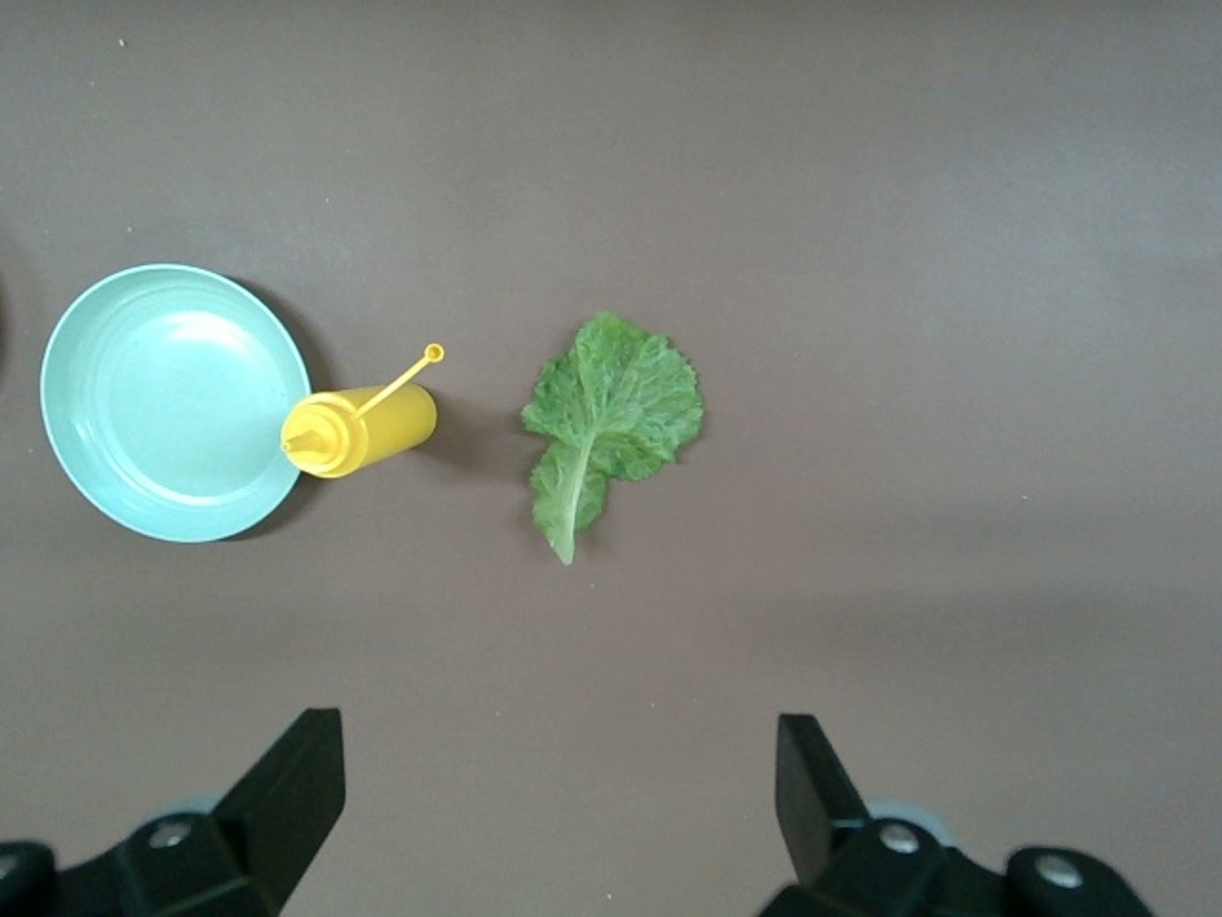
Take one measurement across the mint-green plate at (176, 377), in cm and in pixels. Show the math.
Actual span ≈ 19.9 cm
Edges: (153, 538), (190, 267)
Span in pixels = √((190 − 153)² + (538 − 267)²) = 274 px
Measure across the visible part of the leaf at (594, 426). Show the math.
Actual span ≈ 14.0 cm
Edges: (533, 488), (672, 349)
Span in pixels = √((672 − 533)² + (488 − 349)²) = 197 px
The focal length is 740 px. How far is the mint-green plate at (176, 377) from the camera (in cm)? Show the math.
Depth = focal length × actual span / span in pixels = 740 × 19.9 / 274 = 53.7 cm
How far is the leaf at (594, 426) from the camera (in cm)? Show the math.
Depth = focal length × actual span / span in pixels = 740 × 14.0 / 197 = 52.6 cm
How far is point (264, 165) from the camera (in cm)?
52.2
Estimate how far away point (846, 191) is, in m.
0.509
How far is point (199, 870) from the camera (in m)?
0.098
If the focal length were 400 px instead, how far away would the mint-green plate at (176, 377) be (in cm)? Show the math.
Depth = focal length × actual span / span in pixels = 400 × 19.9 / 274 = 29.1 cm
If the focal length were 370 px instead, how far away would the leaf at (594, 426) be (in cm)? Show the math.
Depth = focal length × actual span / span in pixels = 370 × 14.0 / 197 = 26.3 cm
